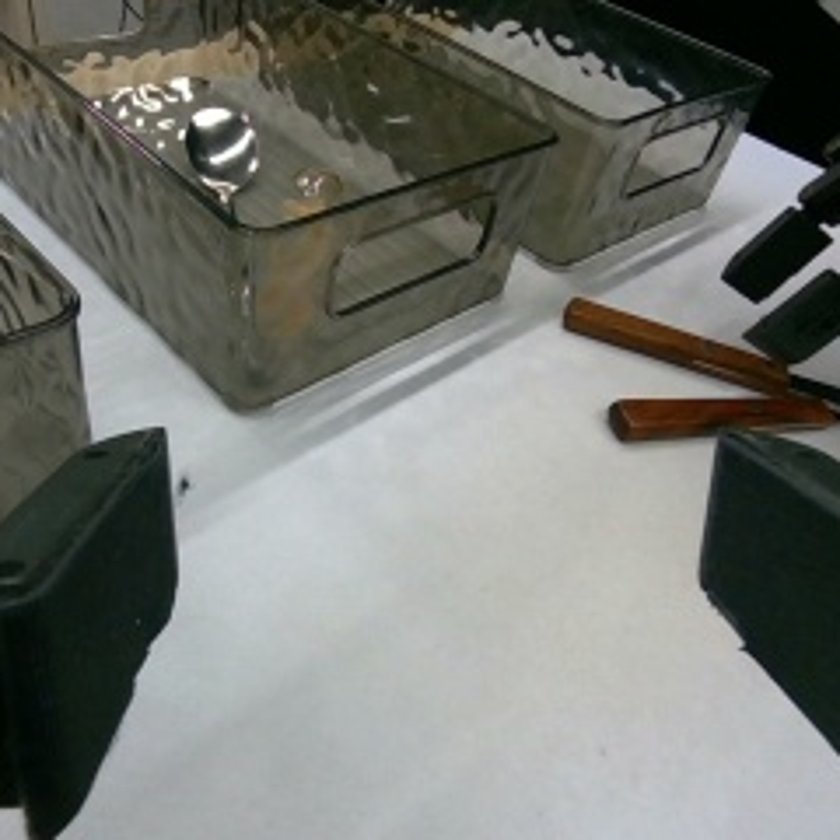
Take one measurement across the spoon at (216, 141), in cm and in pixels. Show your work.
Real size ≈ 3.8 cm
Edges: (193, 118), (250, 175)
Size in the image = √((250 - 193)² + (175 - 118)²) = 81 px
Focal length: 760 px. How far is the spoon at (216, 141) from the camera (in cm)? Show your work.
Distance = focal length · real size / size in the image = 760 · 3.8 / 81 = 35.7 cm
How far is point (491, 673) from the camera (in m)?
0.216
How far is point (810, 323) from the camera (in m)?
0.290
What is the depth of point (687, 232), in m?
0.423
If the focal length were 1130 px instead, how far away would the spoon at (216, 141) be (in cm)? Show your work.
Distance = focal length · real size / size in the image = 1130 · 3.8 / 81 = 53.0 cm
